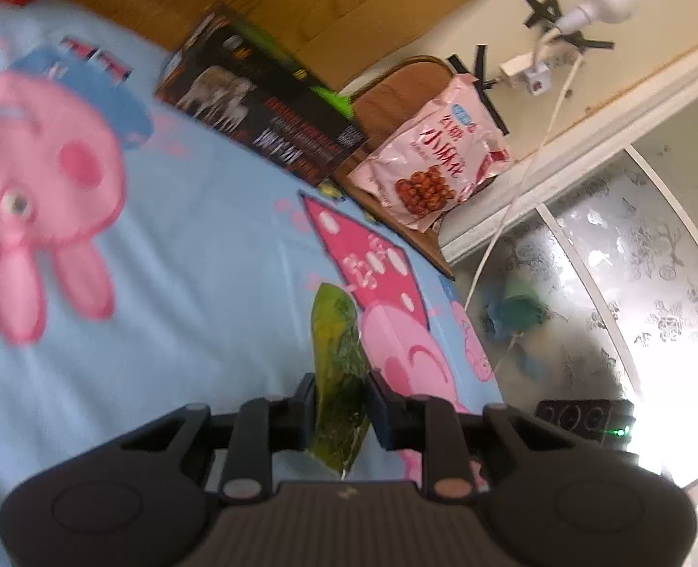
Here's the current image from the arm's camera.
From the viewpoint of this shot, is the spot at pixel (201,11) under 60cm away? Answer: Yes.
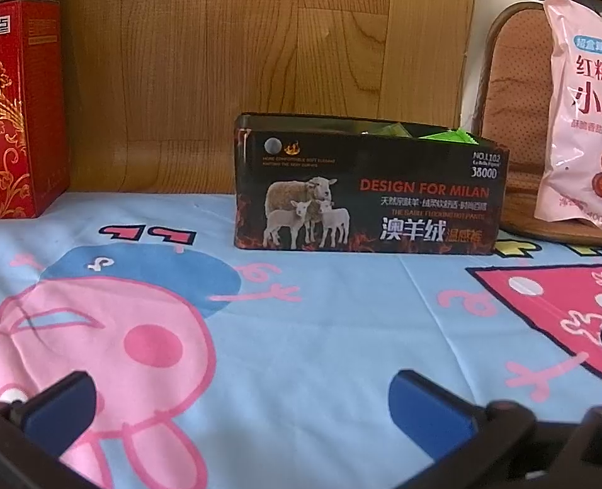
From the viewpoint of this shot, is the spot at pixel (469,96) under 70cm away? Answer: Yes.
